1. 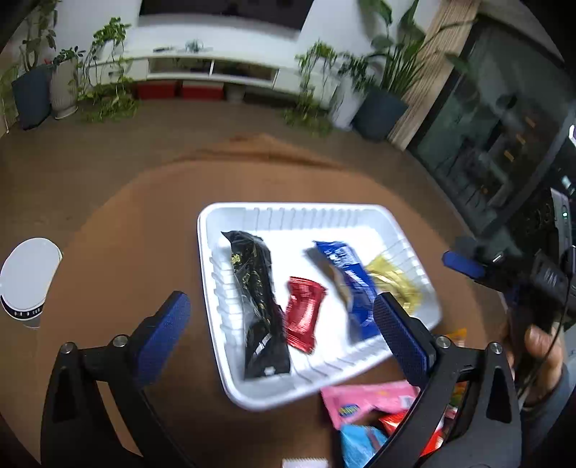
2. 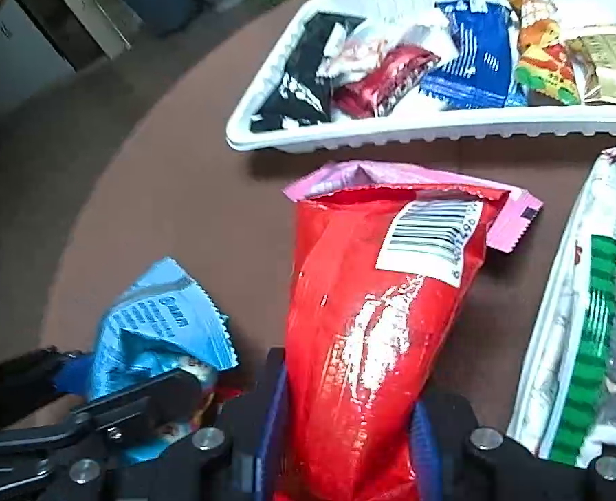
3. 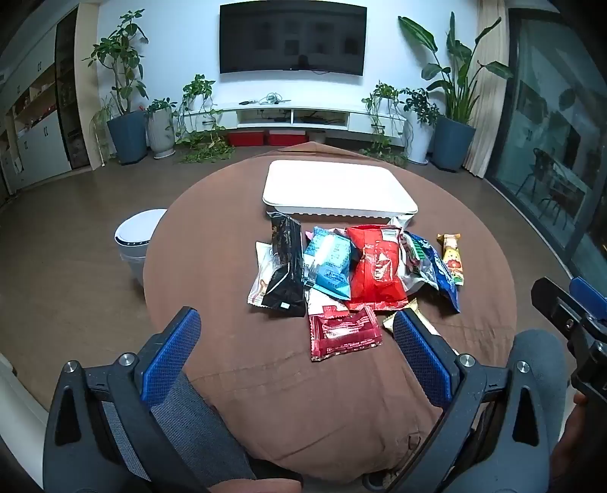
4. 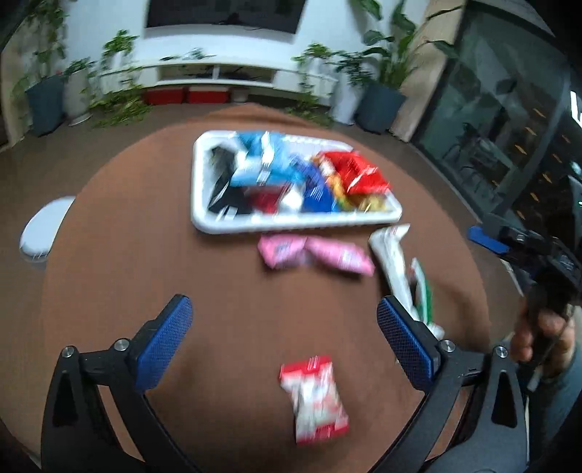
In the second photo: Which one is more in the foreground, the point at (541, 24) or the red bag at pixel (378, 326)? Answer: Going with the red bag at pixel (378, 326).
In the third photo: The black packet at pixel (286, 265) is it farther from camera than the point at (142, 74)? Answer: no
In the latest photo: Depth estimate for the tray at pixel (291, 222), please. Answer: 28.3 cm from the camera.
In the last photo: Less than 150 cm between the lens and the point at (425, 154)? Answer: no
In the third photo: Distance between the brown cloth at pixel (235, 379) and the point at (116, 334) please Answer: Around 96.5 cm, point to point.
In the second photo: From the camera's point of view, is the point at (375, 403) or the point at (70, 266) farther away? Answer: My answer is the point at (70, 266).
